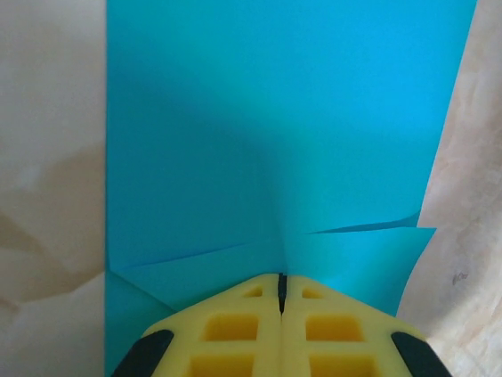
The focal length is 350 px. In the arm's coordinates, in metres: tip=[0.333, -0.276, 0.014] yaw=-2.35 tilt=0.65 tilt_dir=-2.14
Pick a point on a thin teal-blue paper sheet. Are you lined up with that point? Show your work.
Thin teal-blue paper sheet: at (285, 101)
Going straight down, the gripper lands at: (277, 290)
Error right in the picture ≈ 0.002 m
Error up in the picture ≈ 0.051 m
Picture right, in the arm's axes = (cos(yaw), sin(yaw)) = (cos(-2.35), sin(-2.35)) = (-0.703, -0.711)
Picture up, in the arm's axes = (-sin(yaw), cos(yaw)) = (0.711, -0.703)
Move = error right × picture right + error up × picture up = 0.002 × (-0.703, -0.711) + 0.051 × (0.711, -0.703) = (0.035, -0.037) m
Goal = tip + move = (0.333, -0.276) + (0.035, -0.037) = (0.368, -0.313) m
Distance to move = √(0.035² + (-0.037)²) = 0.051 m
Lined up (within 0.02 m)? 0.051 ≥ 0.02, so no
